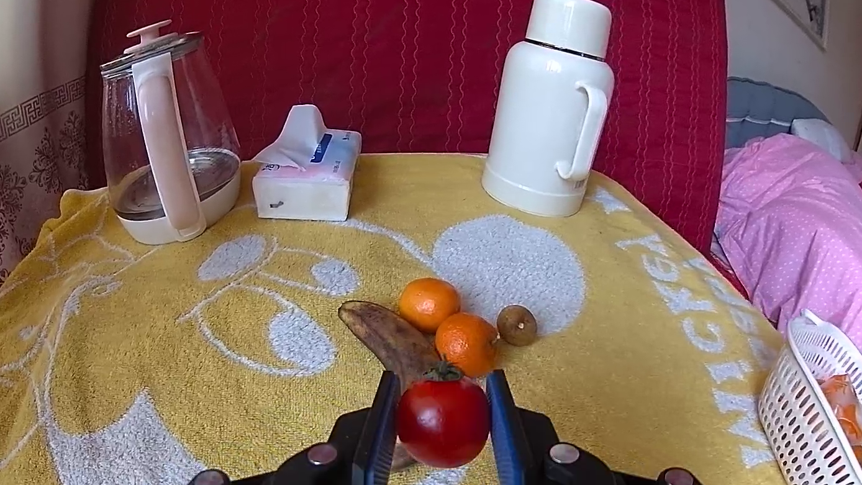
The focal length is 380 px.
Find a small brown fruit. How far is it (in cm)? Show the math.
Location: (517, 323)
Edges: (516, 305), (516, 345)
Apparent size = 345 − 305 = 40 px
Actual size ≈ 2.7 cm
Depth = focal length × actual size ÷ apparent size = 380 × 2.7 ÷ 40 = 25.6 cm
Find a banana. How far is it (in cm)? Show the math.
Location: (389, 338)
Edges: (370, 349), (404, 320)
Apparent size = √((404 − 370)² + (349 − 320)²) = 45 px
Actual size ≈ 2.7 cm
Depth = focal length × actual size ÷ apparent size = 380 × 2.7 ÷ 45 = 22.8 cm
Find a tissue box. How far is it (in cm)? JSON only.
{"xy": [285, 192], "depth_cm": 32.4}
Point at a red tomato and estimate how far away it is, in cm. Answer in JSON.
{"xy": [444, 418], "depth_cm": 10.2}
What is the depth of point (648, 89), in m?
0.796
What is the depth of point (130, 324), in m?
0.211
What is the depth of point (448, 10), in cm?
64.5
